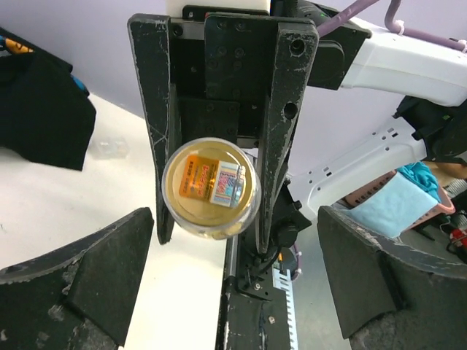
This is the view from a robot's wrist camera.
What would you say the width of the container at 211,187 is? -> 39 millimeters
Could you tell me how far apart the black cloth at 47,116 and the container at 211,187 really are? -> 443 millimeters
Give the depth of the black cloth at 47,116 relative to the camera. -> 441 millimeters
